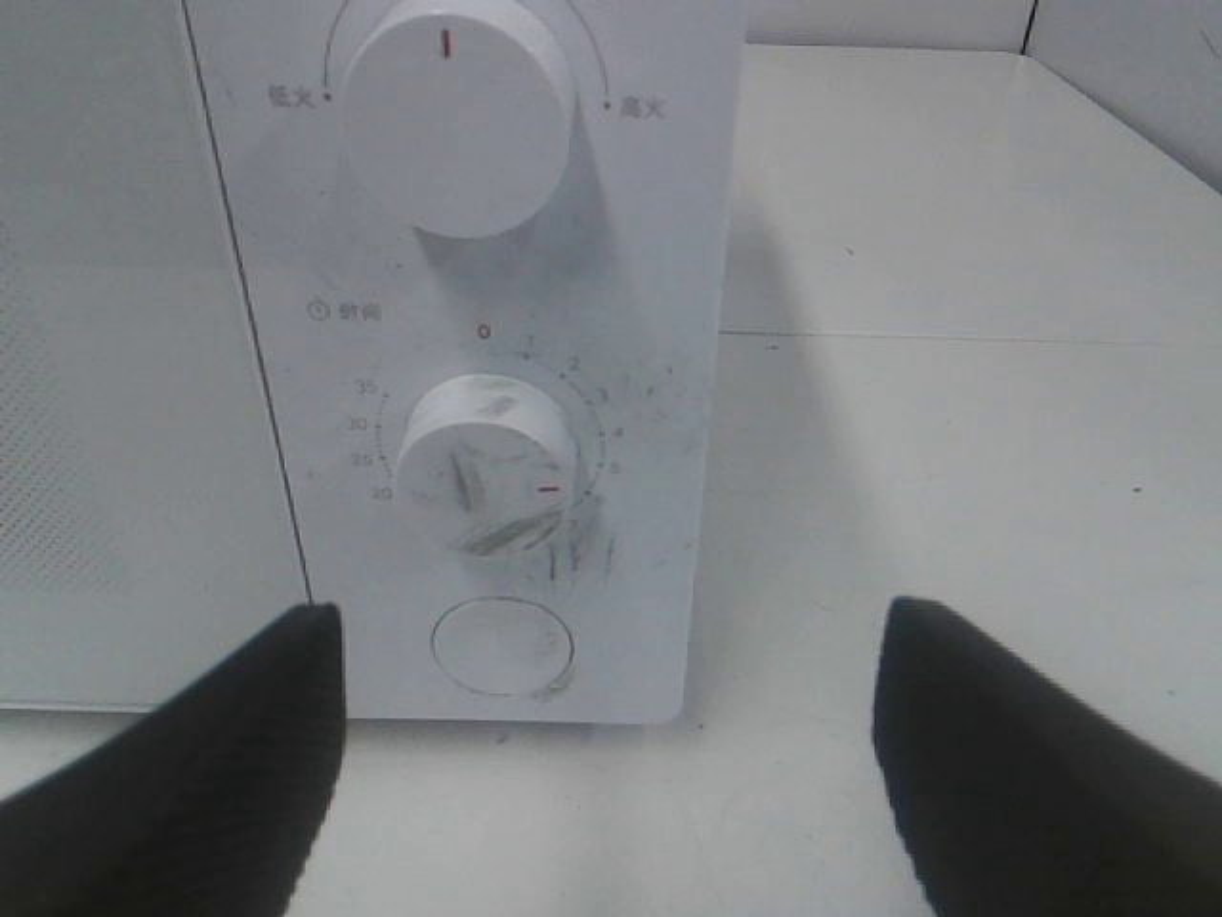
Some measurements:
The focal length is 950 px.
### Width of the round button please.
My estimate is 0.035 m.

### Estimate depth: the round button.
The camera is 0.240 m from the round button.

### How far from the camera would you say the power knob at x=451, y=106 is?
It's 0.151 m away.

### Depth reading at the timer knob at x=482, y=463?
About 0.189 m from the camera.

